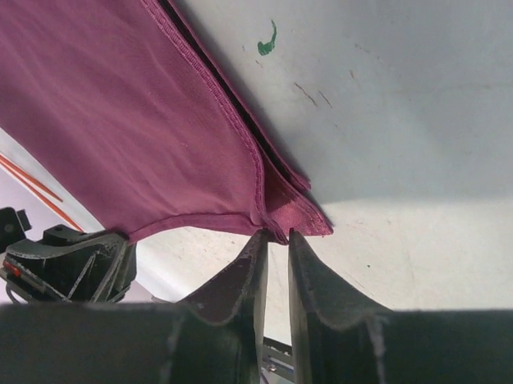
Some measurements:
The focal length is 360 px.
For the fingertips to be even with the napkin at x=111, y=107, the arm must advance 2.6 inches.
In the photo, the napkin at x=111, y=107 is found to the left of the gripper.
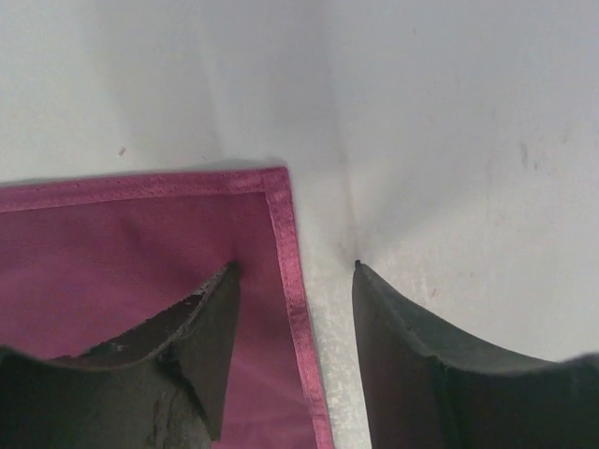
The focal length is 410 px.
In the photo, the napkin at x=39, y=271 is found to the left of the gripper.
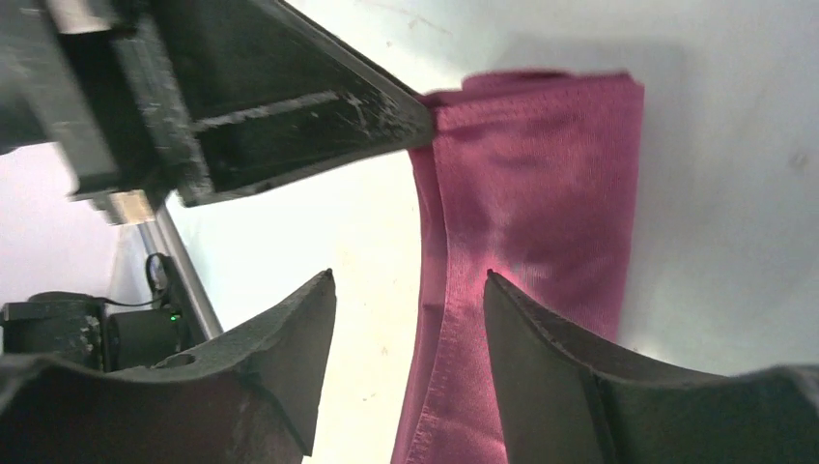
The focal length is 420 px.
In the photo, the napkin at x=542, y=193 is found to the right of the gripper.
